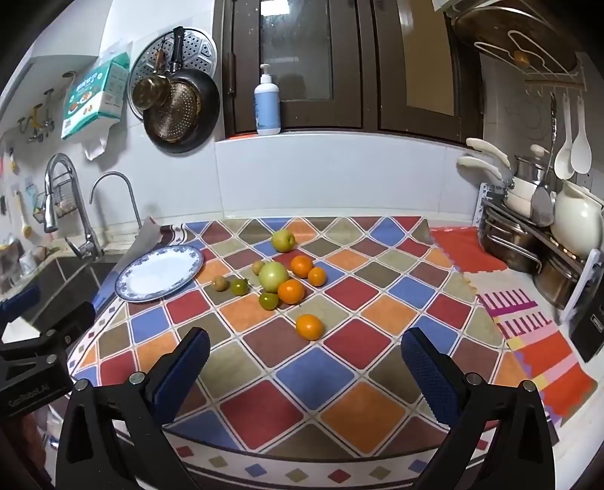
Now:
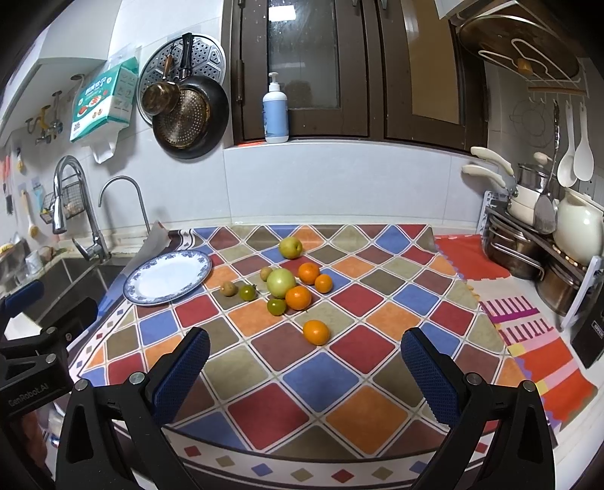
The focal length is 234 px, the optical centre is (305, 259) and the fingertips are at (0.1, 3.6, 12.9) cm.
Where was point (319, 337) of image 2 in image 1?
[312, 331]
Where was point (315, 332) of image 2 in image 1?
[308, 326]
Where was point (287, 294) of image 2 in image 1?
[280, 288]
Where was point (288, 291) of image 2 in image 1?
[281, 284]
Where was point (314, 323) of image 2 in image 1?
[307, 317]
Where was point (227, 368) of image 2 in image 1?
[219, 365]
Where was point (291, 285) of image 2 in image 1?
[284, 279]
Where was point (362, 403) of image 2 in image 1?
[358, 400]
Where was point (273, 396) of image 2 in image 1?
[266, 394]
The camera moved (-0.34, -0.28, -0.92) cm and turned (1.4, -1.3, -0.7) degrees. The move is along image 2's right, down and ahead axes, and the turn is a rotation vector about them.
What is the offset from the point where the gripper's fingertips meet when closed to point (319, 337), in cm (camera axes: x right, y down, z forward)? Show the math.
In image 1: (312, 331)
Lens distortion: small
Without the rotation = (312, 331) rotated by (-1.4, 1.3, 0.7) degrees = (316, 337)
Shift in x = 316 − 319 = -3 px, too small to triangulate
Depth by eye ≈ 29.1 cm
Right of the camera ≈ 1.8 cm
Down from the camera ≈ 10.1 cm
Offset = (right, down, depth) − fingertips = (1.8, 10.1, 29.1) − (0.1, 3.6, 12.9) = (1.7, 6.5, 16.2) cm
Would closing now pinch that exact spot? no
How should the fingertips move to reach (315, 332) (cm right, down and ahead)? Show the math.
In image 1: (308, 326)
Lens distortion: small
Without the rotation = (308, 326) rotated by (-1.4, 1.3, 0.7) degrees = (312, 332)
Shift in x = 312 − 315 = -3 px, too small to triangulate
Depth by eye ≈ 29.4 cm
Right of the camera ≈ 1.3 cm
Down from the camera ≈ 9.5 cm
Offset = (right, down, depth) − fingertips = (1.3, 9.5, 29.4) − (0.1, 3.6, 12.9) = (1.2, 5.9, 16.5) cm
Would closing now pinch that exact spot? no
